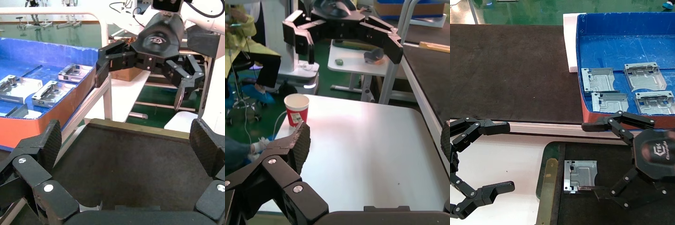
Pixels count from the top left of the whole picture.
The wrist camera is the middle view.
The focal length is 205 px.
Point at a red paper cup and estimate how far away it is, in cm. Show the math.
Position in the image: (296, 108)
Edges: (286, 112), (308, 107)
Apparent size = sqrt((308 - 286)**2 + (112 - 107)**2) = 23 px
Real size ~ 7.7 cm
Distance from the camera = focal length * real size / apparent size = 205 * 7.7 / 23 = 68.6 cm
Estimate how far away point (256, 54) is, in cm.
170.1
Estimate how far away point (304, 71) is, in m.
2.229
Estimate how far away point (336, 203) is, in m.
0.544
